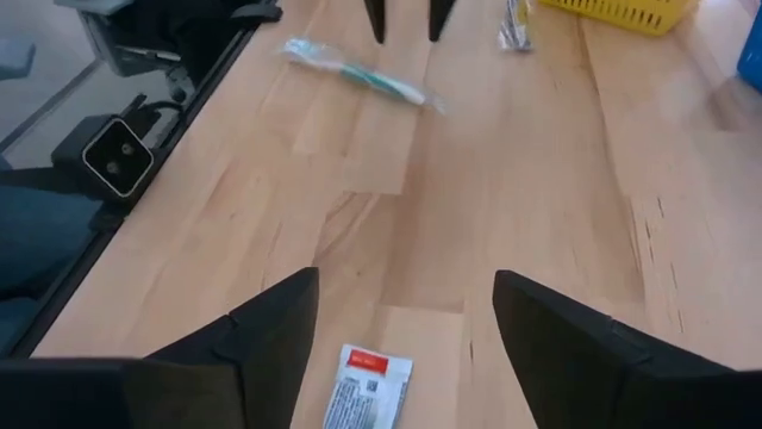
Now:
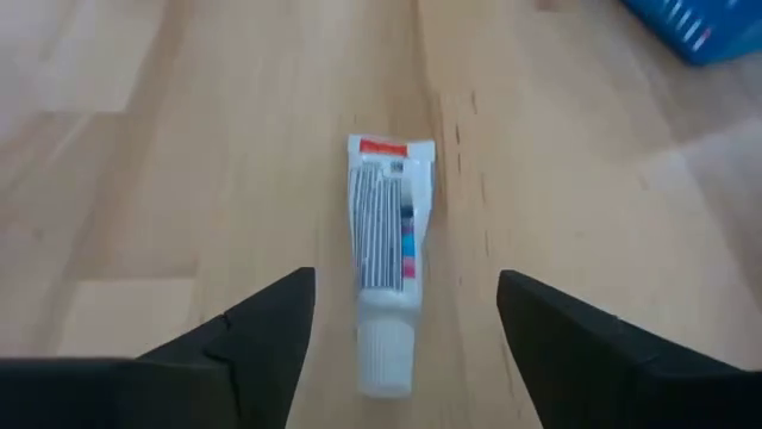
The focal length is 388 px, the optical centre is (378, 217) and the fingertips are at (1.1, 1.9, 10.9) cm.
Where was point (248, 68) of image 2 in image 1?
[479, 171]
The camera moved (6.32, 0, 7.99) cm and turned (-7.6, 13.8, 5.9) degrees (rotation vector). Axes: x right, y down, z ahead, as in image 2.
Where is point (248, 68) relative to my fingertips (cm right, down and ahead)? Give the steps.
Same point in image 1: (479, 171)
Lens distortion: small
With the camera's turn undone = (479, 171) rotated by (7.6, -13.8, -5.9) degrees = (377, 114)
Shift in x = 377 − 248 = 129 px
Pixels from centre = 377 − 378 = -1 px
Depth = (focal length × move right − pixels from centre × move ahead) ÷ shift = (388 × 6.32 − (-1) × 7.99) ÷ 129 = (2452.16 − (-7.99)) ÷ 129 = 2460.15 ÷ 129 = 19.1 cm
Right of the camera = (x − centre x) × depth ÷ focal length = (248 − 378) × 19.1 ÷ 388 = -6.4 cm
Down from the camera = (y − centre y) × depth ÷ focal length = (68 − 217) × 19.1 ÷ 388 = -7.3 cm
From the fingertips = (right, down, depth) − fingertips = (-6.4, -7.3, 19.1) − (1.1, 1.9, 10.9) = (-7.5, -9.2, 8.2) cm
Between the fingers? no
